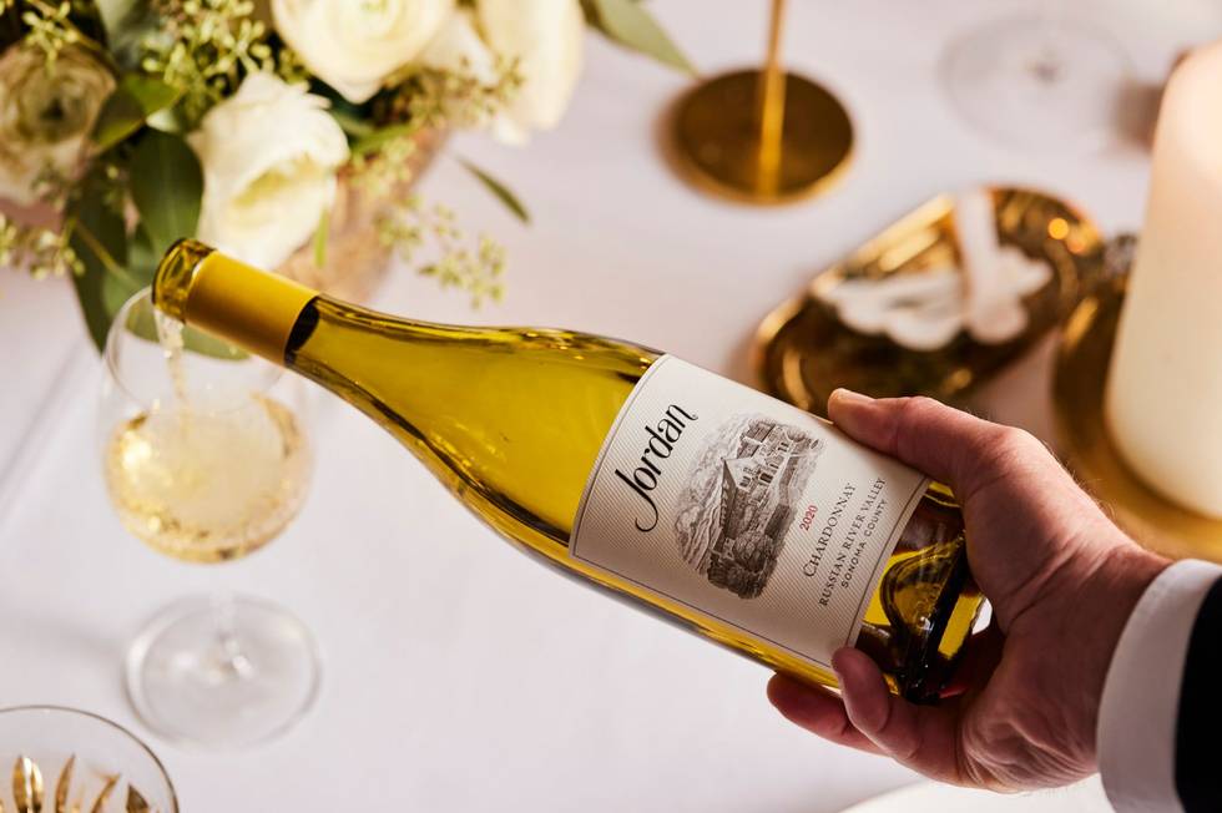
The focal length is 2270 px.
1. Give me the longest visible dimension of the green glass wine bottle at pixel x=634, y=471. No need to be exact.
Approximately 0.30 m
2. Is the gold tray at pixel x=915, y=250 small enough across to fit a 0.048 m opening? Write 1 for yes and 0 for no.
0
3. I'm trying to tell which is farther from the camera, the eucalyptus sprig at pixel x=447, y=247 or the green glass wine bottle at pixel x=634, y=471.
The eucalyptus sprig
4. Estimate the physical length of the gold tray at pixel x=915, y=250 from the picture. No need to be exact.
Approximately 0.16 m
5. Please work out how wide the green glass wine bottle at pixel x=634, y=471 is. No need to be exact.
Approximately 0.08 m
